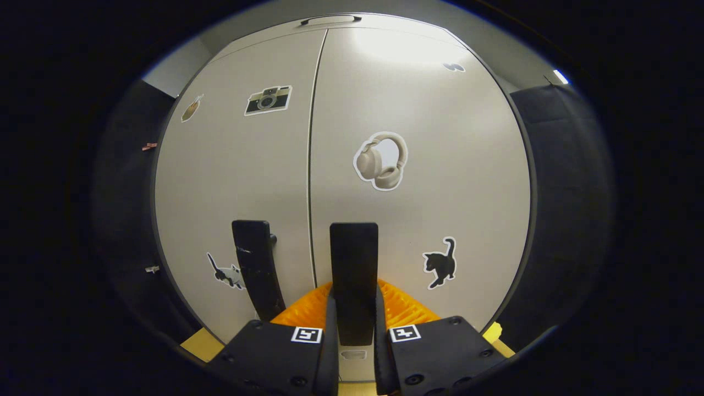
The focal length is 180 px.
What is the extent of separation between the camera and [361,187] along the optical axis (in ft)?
0.46

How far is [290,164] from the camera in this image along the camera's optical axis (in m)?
0.14

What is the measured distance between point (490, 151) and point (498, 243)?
11.6cm

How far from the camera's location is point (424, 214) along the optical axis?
0.466 ft

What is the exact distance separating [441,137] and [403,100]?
54 mm

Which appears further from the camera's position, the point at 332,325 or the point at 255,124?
the point at 255,124

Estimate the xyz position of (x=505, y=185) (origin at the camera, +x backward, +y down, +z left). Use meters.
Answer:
(-0.142, -0.021, -0.168)

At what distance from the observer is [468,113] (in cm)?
14.1

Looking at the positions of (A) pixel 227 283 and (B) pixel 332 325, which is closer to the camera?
(B) pixel 332 325

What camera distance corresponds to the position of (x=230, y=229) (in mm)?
137

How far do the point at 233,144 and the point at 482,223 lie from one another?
0.26 meters

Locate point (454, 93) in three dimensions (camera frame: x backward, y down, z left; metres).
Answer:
(-0.140, -0.139, -0.114)

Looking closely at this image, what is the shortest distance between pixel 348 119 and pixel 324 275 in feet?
0.51

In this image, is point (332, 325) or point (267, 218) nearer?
point (332, 325)

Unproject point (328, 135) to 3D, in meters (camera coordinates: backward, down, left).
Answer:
(-0.140, -0.064, 0.021)

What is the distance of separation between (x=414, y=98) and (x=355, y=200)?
13.0cm

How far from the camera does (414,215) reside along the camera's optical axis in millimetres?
142

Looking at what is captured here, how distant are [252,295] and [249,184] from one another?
11.0 cm

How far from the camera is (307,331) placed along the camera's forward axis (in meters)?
0.06

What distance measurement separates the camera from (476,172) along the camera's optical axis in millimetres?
142

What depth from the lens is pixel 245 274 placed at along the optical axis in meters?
0.11
